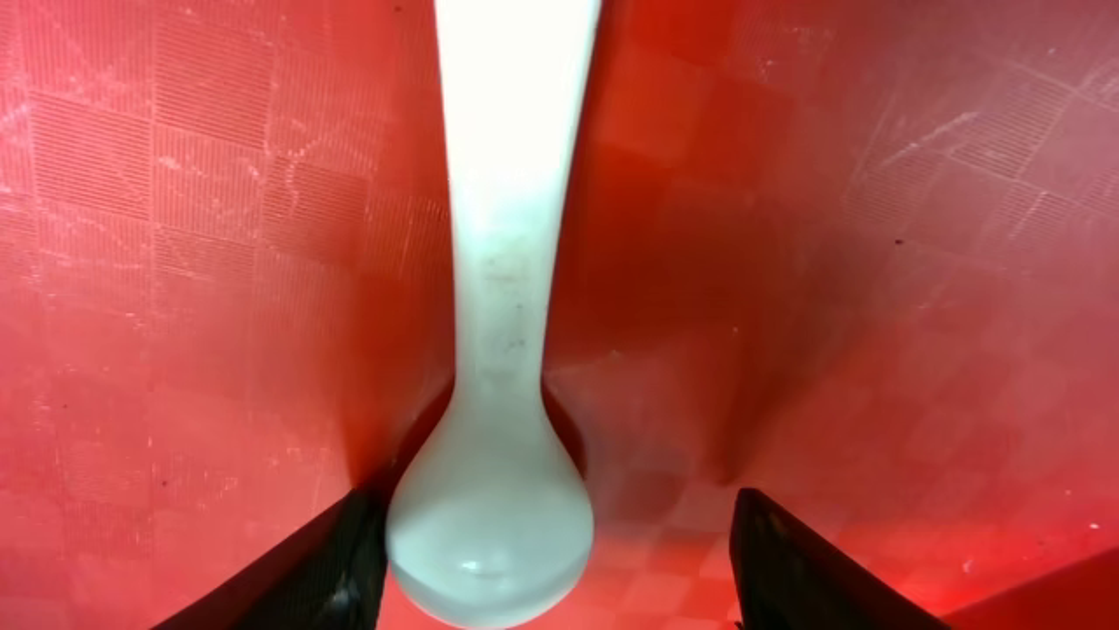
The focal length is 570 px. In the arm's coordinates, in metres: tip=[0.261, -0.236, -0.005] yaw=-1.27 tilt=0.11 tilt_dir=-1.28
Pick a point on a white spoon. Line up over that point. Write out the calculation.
White spoon: pixel (492, 522)
Going straight down, the gripper lands at: (554, 517)
Offset right in the image ≈ -0.010 m
Offset up in the image ≈ 0.008 m
Image right, in the arm's axes = (cos(yaw), sin(yaw)) = (cos(-1.27), sin(-1.27)) = (0.296, -0.955)
Image up, in the arm's axes = (-sin(yaw), cos(yaw)) = (0.955, 0.296)
Move = offset right * image right + offset up * image up = -0.010 * (0.296, -0.955) + 0.008 * (0.955, 0.296) = (0.005, 0.012) m
New position = tip + move = (0.261, -0.236) + (0.005, 0.012) = (0.266, -0.224) m
Distance to move = sqrt(0.005^2 + 0.012^2) = 0.013 m
Lined up to begin with (within 0.02 m)? 0.013 < 0.02, so yes
